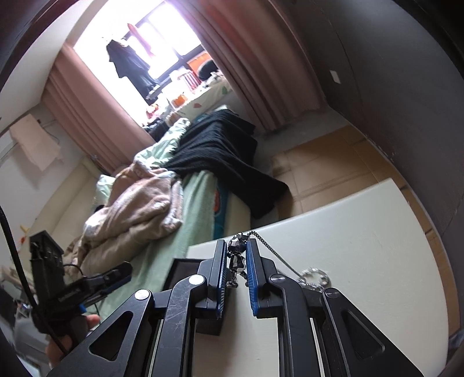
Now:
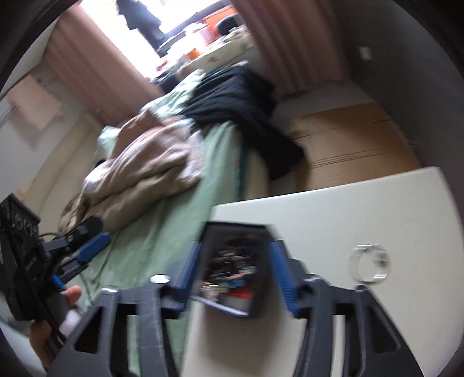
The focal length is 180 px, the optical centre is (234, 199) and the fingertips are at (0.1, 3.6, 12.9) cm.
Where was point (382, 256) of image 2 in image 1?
[323, 279]
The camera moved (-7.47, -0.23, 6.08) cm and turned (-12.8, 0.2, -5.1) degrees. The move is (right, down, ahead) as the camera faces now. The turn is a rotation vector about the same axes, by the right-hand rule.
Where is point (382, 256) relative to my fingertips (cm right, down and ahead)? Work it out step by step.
In image 1: (323, 279)
Lens distortion: too large to triangulate
Estimated depth ~ 16.0 cm
Right of the camera ~ 18.7 cm
Down from the camera ~ 7.2 cm
Offset = (right, down, depth) - fingertips = (18.7, 7.2, 16.0) - (0.1, 3.6, 12.9) = (18.6, 3.6, 3.1) cm
Is that point where the fingertips would close? no
